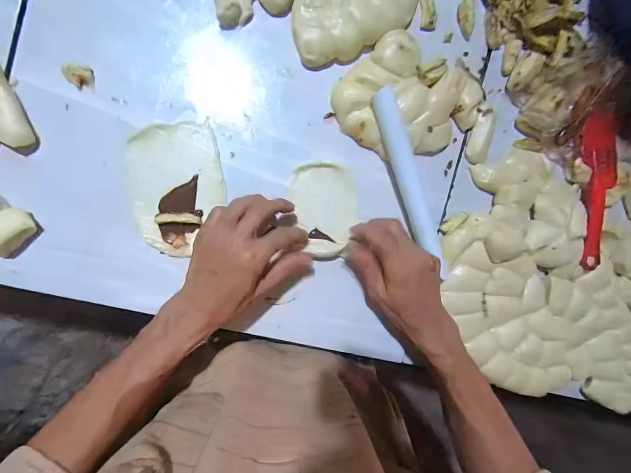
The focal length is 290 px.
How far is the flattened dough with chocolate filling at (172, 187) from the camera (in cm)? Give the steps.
Edge pixels: (178, 122), (178, 258)
Actual size ≈ 15.1 cm
Apparent size = 258 - 122 = 136 px
Depth = focal length * actual size / apparent size = 290 * 15.1 / 136 = 32.2 cm
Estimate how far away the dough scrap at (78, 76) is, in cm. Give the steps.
Edge pixels: (61, 73), (94, 73)
Actual size ≈ 3.3 cm
Apparent size = 94 - 61 = 33 px
Depth = focal length * actual size / apparent size = 290 * 3.3 / 33 = 29.0 cm
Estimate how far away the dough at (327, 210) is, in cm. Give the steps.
Edge pixels: (322, 161), (322, 259)
Actual size ≈ 11.5 cm
Apparent size = 259 - 161 = 98 px
Depth = focal length * actual size / apparent size = 290 * 11.5 / 98 = 34.0 cm
